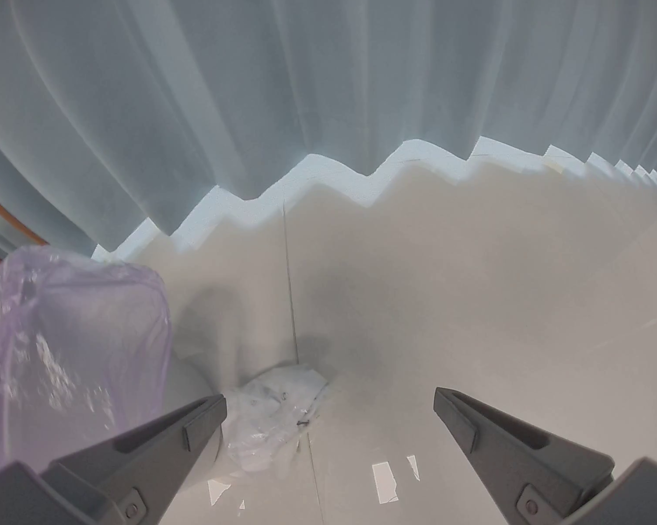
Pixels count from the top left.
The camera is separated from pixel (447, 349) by 23.6 cm.
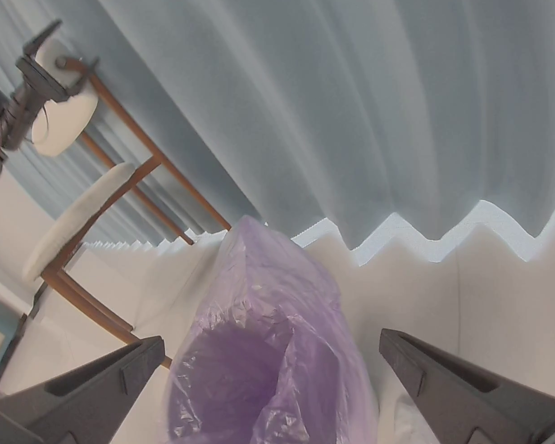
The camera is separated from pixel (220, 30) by 33.8 cm.
